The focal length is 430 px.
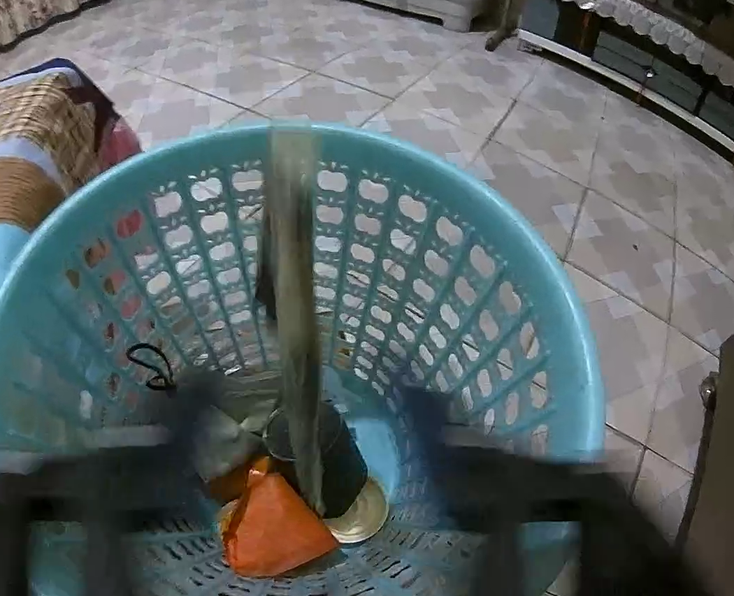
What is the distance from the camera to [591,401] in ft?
0.456

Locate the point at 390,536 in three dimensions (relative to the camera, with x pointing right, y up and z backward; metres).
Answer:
(0.023, -0.175, -0.282)

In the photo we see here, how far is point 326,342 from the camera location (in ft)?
1.133

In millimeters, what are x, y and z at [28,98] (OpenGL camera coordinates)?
(-303, 175, -268)

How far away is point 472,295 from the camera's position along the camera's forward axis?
0.222 meters

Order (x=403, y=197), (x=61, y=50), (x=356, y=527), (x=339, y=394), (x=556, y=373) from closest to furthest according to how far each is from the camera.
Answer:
(x=556, y=373) → (x=403, y=197) → (x=356, y=527) → (x=339, y=394) → (x=61, y=50)

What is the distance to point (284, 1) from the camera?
170.2 centimetres

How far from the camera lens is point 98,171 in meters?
0.365

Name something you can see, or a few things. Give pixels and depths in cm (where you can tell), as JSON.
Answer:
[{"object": "orange wrapper", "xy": [272, 525], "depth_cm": 24.5}, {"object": "long flat grey-green packet", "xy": [293, 301]}, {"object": "round light-blue perforated plastic basket", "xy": [265, 344]}]

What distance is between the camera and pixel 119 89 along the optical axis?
3.777 feet

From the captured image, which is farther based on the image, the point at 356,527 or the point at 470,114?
the point at 470,114

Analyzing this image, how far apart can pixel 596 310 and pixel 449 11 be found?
4.721ft

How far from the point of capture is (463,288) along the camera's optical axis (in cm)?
22.6

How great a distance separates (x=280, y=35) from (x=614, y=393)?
160.9cm

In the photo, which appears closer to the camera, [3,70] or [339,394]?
[339,394]

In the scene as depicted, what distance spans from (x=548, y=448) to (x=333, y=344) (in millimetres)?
217

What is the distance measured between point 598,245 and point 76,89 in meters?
1.023

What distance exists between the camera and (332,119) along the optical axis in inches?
42.89
